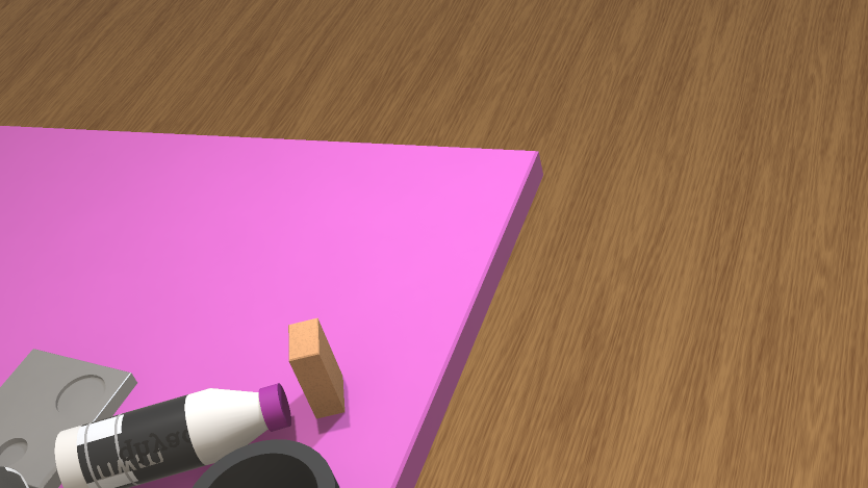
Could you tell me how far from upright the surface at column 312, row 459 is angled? 89 degrees
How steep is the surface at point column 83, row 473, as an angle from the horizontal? 60 degrees
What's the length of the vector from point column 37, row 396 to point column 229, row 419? 18.6 cm
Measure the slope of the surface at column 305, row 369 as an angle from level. 90 degrees
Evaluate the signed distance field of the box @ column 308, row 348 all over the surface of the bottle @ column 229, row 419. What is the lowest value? 1.5 cm
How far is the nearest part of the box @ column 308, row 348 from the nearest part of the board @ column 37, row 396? 14.3 cm
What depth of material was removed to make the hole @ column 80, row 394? 0.3 cm
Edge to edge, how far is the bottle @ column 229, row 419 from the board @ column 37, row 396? 0.9 cm
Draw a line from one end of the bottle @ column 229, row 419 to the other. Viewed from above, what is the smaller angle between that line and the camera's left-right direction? 10 degrees
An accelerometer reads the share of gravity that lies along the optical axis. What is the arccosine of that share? 49 degrees
